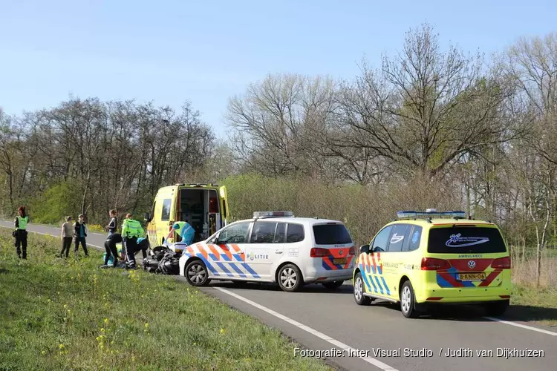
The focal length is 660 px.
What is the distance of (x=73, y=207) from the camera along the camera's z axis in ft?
211

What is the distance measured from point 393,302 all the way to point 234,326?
385 cm

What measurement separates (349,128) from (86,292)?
23380 mm

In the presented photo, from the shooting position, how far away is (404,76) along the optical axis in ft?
106

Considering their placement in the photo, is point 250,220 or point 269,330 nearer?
point 269,330

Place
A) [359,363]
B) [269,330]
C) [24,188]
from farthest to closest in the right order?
[24,188] > [269,330] > [359,363]

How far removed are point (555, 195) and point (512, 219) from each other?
3.12 meters

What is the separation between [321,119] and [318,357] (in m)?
31.2

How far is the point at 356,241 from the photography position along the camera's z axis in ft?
80.5

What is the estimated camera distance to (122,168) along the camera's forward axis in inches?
2534

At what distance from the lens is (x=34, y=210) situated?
219 feet

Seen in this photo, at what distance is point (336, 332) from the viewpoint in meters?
9.80

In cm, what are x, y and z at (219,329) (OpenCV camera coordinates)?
(-83, 204, 930)

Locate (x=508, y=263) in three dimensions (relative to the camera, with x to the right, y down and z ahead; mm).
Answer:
(3787, 1279, 10852)

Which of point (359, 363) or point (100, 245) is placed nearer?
point (359, 363)

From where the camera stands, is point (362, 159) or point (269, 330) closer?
point (269, 330)

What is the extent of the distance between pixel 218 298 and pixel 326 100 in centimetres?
3933

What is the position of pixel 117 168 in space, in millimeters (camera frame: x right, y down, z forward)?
(-15670, -1701, 64188)

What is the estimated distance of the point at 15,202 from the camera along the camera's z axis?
70.1 meters

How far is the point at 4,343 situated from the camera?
7.71m

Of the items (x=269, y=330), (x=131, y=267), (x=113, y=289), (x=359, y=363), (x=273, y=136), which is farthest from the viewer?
(x=273, y=136)

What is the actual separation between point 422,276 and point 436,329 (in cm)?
100

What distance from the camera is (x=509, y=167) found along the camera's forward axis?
2745 cm
